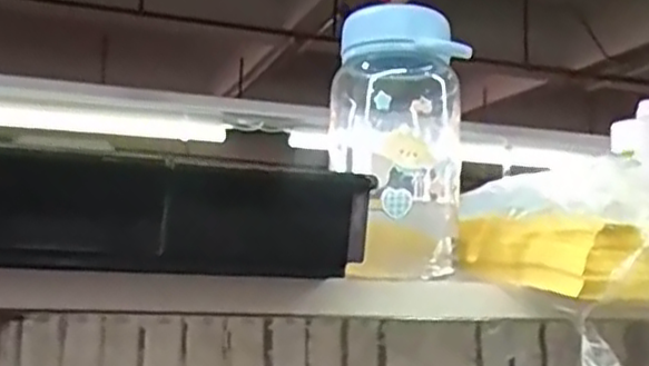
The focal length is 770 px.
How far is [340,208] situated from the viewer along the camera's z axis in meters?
0.355

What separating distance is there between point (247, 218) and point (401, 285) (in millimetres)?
98

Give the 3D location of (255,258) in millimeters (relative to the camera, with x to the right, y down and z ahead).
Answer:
(-32, 35, 356)

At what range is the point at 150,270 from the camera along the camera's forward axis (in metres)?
0.342

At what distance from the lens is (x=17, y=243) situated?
0.312 meters

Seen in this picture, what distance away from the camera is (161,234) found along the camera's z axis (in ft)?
1.093

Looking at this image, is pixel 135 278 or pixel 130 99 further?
pixel 130 99

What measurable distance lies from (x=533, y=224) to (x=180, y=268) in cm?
20.1

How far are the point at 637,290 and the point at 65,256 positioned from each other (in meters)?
0.280

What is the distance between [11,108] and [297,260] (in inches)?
40.13

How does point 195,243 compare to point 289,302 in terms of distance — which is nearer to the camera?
point 195,243

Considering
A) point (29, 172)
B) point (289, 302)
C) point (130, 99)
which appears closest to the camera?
point (29, 172)

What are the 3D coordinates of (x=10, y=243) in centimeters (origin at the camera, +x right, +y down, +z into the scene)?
(-12.7, 2.4, 31.2)

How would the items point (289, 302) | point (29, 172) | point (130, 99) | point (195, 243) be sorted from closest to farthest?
1. point (29, 172)
2. point (195, 243)
3. point (289, 302)
4. point (130, 99)

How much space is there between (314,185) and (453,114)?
0.139 m

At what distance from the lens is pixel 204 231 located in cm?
34.2

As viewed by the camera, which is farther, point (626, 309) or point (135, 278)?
point (626, 309)

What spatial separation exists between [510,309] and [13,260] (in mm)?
247

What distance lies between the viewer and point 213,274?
35.4 centimetres

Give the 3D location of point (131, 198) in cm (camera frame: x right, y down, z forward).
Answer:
(-8.1, 0.7, 32.3)

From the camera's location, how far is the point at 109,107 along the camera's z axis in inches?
53.67

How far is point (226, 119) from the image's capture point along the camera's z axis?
1441 mm

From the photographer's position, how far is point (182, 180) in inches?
12.78
